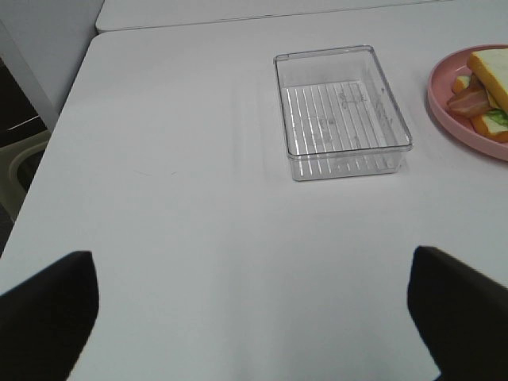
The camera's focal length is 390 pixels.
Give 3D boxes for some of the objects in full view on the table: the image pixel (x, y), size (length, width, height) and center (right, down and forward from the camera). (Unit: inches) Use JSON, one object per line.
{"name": "clear plastic basket", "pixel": [342, 117], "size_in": [7.4, 5.2, 1.8], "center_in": [4.0, -4.0, 19.3]}

